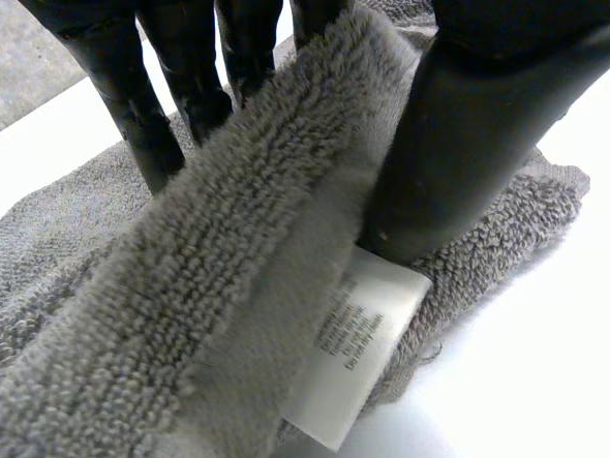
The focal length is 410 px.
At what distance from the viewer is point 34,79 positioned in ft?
2.045

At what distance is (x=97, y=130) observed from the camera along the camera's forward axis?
0.529 meters

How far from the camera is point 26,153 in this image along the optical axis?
0.533 meters

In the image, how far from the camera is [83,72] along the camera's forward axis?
0.670 metres

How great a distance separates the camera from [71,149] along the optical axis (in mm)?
510
